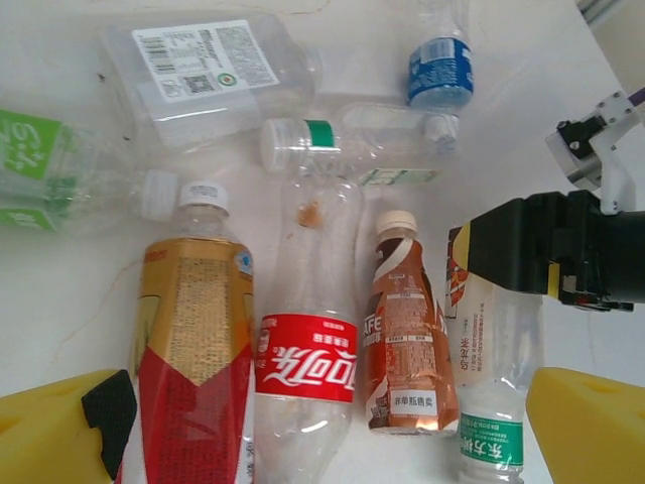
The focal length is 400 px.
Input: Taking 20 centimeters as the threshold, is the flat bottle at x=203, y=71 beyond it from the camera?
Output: yes
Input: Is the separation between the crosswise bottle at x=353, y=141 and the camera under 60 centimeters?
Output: yes
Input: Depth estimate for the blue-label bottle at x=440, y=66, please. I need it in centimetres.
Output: It's about 36.1 centimeters away.
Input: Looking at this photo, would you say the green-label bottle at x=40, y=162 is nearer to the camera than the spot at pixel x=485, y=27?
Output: yes
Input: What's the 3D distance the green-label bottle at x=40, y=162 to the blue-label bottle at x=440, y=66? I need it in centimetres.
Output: I'd say 32.3 centimeters.
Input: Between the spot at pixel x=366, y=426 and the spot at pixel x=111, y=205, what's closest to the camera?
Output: Closer: the spot at pixel x=111, y=205
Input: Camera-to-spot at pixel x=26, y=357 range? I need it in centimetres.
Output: I'd say 22.4 centimeters.
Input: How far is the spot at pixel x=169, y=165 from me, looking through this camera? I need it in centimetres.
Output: Estimated at 29.1 centimeters.
